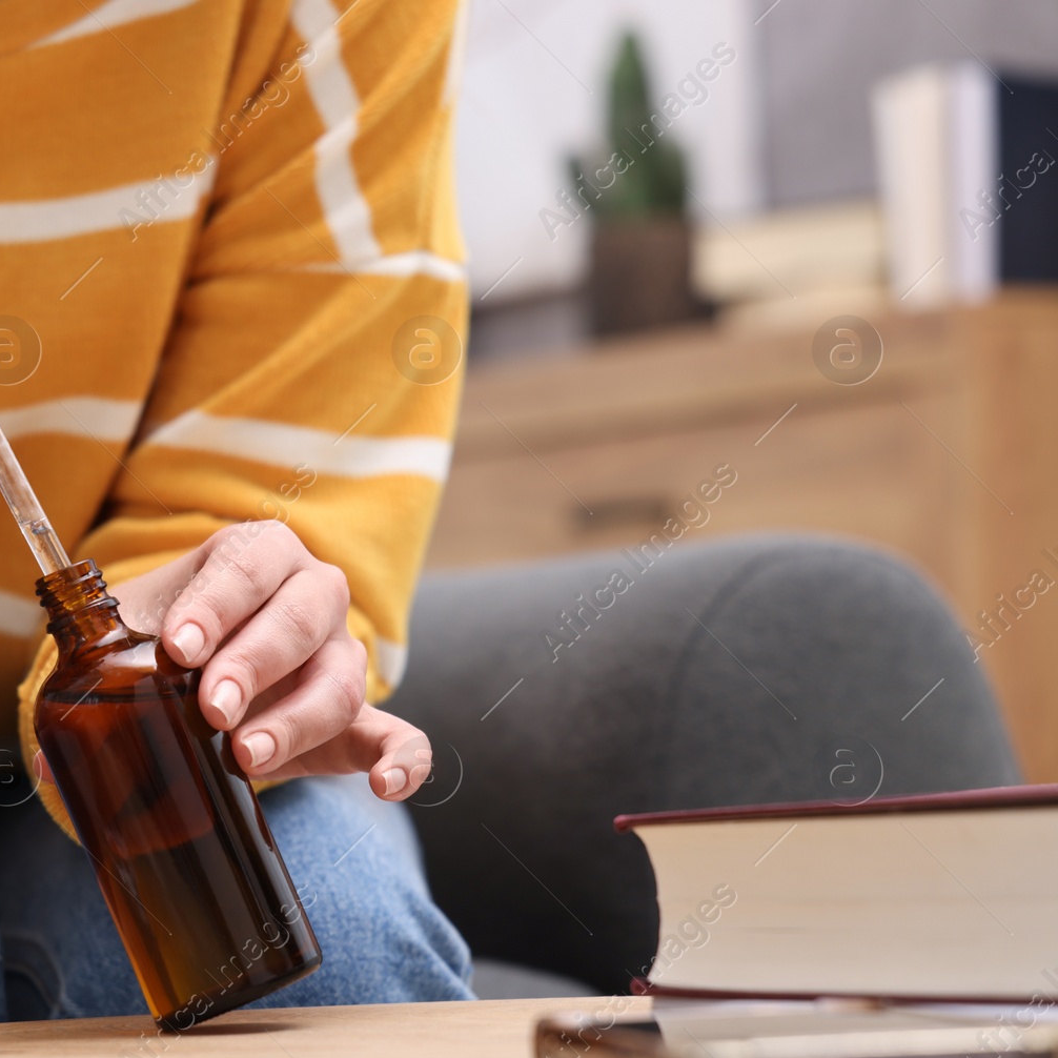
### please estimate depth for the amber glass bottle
The amber glass bottle sits about 59.8cm away.

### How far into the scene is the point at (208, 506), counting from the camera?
I'd estimate 85.2cm.

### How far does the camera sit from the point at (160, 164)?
Close to 87.4cm.

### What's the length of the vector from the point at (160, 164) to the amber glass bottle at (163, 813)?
Looks like 35.4cm.

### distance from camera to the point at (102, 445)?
Somewhere near 88.3cm.

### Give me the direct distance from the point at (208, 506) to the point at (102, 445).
It comes to 5.8cm.

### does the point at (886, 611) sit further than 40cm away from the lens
Yes.

